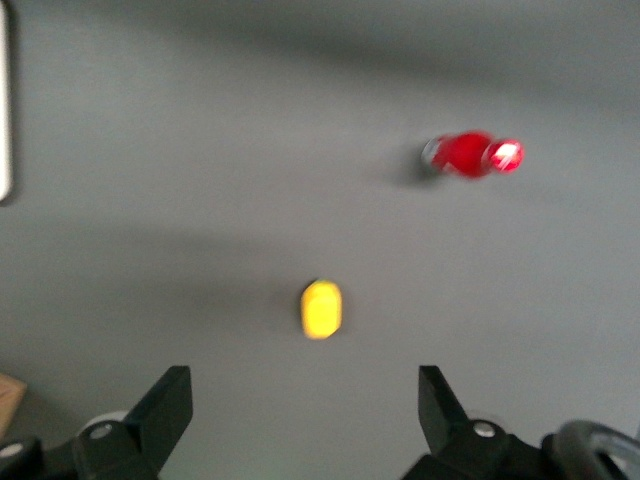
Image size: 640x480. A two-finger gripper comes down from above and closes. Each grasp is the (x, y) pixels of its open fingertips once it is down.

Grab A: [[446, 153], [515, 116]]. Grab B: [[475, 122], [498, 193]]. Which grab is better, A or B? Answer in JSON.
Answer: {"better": "B", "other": "slips"}

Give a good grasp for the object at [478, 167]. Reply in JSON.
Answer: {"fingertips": [[483, 129], [483, 186]]}

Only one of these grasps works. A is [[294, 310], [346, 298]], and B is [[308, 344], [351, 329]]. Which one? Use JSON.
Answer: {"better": "A", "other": "slips"}

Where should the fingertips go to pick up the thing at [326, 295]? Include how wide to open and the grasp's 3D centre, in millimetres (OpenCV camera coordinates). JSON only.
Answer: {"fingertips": [[296, 306], [345, 305]], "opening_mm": 69, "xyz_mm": [-5, 92, 540]}

